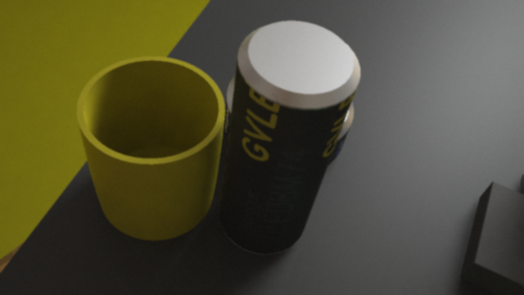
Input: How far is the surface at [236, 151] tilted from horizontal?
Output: 90°.
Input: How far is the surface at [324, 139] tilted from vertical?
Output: 0°.
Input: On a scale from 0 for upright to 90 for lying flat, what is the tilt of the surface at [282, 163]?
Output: 0°.
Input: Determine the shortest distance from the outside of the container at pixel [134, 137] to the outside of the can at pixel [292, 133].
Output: 4 millimeters.
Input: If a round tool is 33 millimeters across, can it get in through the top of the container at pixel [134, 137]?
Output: Yep.
